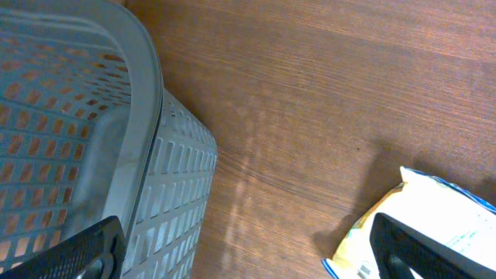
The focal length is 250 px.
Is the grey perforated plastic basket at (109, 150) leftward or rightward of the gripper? left
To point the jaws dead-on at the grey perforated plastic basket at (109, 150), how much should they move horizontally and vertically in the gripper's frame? left: 24.3 cm and down: 13.6 cm
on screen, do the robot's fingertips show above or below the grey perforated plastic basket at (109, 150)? below
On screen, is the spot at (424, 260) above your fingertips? no
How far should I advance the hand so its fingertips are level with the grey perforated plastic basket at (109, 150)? 31.1 cm
